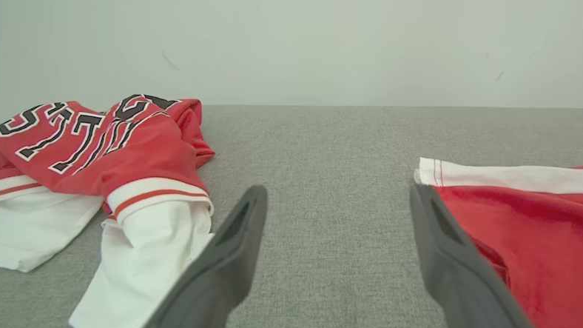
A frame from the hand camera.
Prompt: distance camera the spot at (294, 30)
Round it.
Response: Estimated at 59 centimetres.

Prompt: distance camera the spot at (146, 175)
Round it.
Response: Estimated at 22 centimetres.

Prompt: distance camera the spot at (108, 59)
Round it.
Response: Estimated at 63 centimetres.

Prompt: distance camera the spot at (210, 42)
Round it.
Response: Estimated at 61 centimetres.

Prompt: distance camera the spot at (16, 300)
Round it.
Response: Estimated at 21 centimetres.

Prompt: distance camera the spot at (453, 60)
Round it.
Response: Estimated at 58 centimetres.

